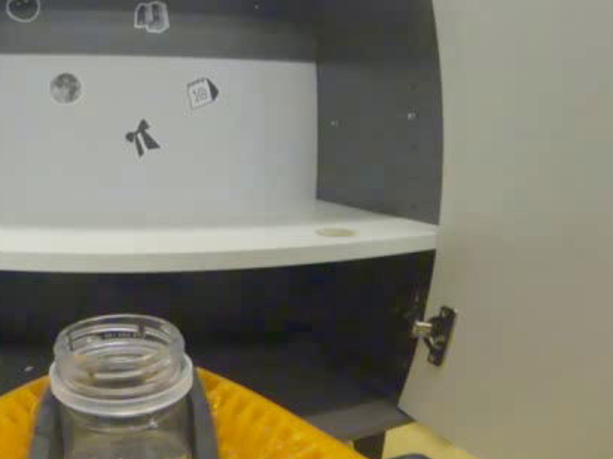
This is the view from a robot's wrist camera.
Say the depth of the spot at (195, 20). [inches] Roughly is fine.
Looks like 22 in.
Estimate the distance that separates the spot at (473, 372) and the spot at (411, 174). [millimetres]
~232 mm
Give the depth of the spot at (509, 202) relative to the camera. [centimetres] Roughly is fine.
Maybe 36 cm.
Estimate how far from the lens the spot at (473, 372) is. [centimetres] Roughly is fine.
The depth is 40 cm.
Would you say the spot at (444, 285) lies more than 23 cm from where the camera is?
yes
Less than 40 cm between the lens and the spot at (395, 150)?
no
